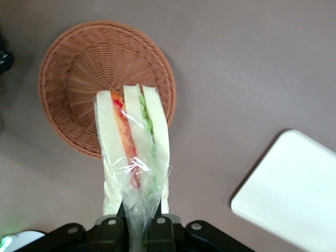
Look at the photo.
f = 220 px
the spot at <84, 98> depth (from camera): 509 mm
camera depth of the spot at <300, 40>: 471 mm
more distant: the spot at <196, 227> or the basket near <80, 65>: The basket near <80, 65>
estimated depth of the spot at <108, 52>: 478 mm
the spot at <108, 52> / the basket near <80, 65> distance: 70 mm
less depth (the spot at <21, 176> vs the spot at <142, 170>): The spot at <142, 170>
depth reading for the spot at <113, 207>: 159 mm
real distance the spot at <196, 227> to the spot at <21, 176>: 639 mm
